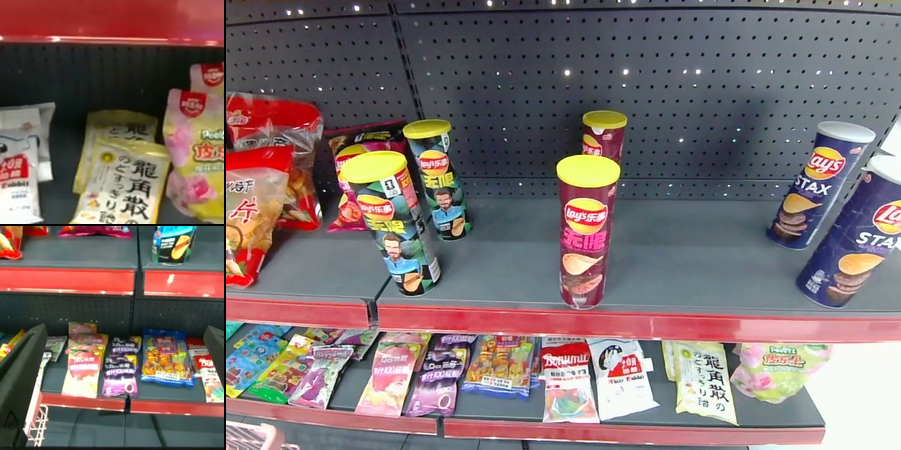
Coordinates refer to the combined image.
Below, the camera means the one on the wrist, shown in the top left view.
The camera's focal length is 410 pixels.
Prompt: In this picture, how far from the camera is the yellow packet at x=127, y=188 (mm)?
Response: Along the camera's viewing axis, the yellow packet at x=127, y=188 is 662 mm out.

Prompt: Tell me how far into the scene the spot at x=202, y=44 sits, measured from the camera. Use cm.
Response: From the viewpoint of this photo, the spot at x=202, y=44 is 33.0 cm away.

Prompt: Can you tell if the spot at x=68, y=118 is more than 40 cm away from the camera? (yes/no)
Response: Yes

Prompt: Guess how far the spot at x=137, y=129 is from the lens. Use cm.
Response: The camera is separated from the spot at x=137, y=129 by 75.6 cm.

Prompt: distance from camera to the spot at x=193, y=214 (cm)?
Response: The z-distance from the camera to the spot at x=193, y=214 is 64.4 cm.

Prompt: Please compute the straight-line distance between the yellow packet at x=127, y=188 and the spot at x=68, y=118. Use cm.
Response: Measured point to point, the yellow packet at x=127, y=188 and the spot at x=68, y=118 are 21.0 cm apart.

